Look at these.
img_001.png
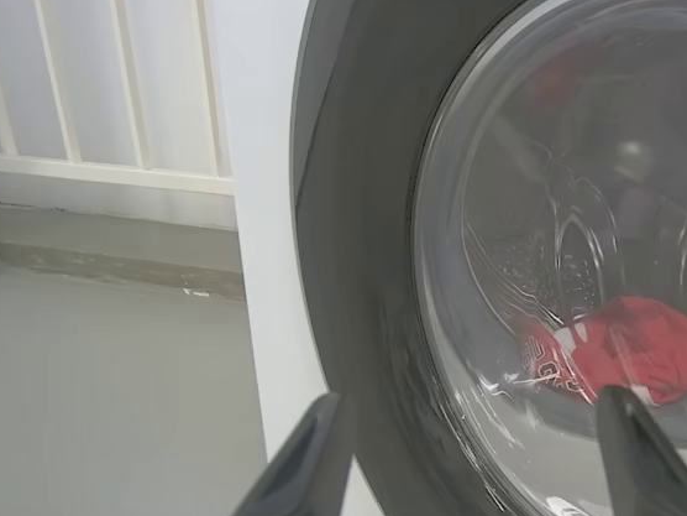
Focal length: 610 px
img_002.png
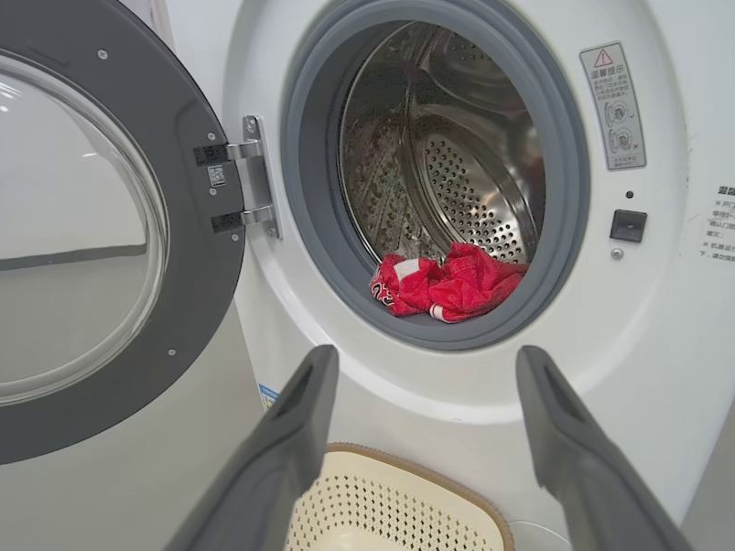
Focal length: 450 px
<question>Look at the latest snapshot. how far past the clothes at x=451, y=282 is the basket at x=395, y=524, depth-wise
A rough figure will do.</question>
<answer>Around 77 mm deeper.</answer>
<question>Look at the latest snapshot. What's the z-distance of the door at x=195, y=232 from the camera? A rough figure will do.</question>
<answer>Maybe 511 mm.</answer>
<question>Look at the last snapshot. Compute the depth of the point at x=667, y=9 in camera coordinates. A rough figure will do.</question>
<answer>Depth: 248 mm.</answer>
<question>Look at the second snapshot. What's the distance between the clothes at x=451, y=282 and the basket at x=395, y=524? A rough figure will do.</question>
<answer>Around 339 mm.</answer>
